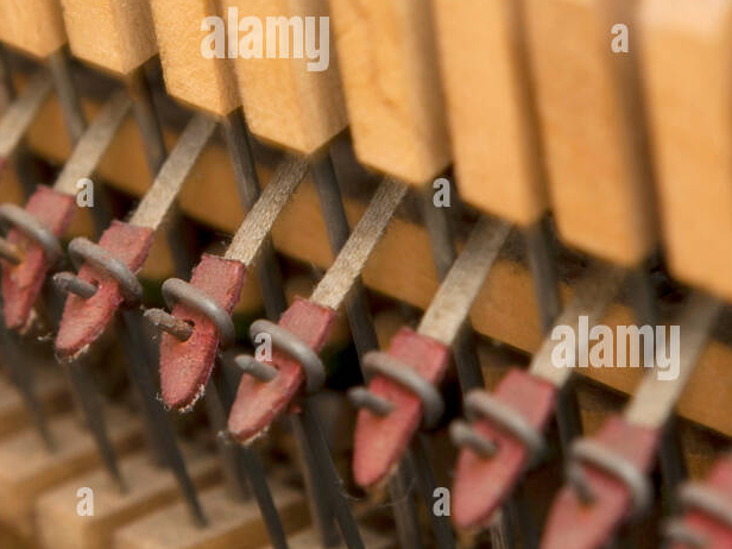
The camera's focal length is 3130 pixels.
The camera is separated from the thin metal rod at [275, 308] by 13 in.
